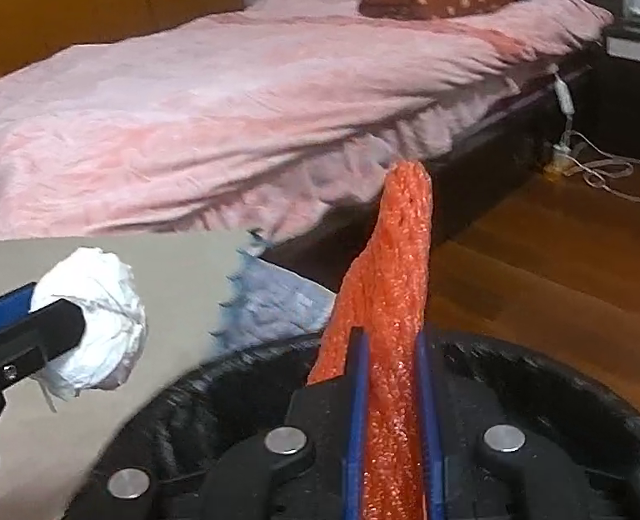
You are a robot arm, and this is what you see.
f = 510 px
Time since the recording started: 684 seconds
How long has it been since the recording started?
684 seconds
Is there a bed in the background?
Yes, there is a bed in the background.
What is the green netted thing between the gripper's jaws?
The netted thing between the jaws is orange-red, not green, and I can't tell for sure what it is.
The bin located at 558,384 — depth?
308 millimeters
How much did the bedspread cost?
The photo can't tell me what the bedspread cost.
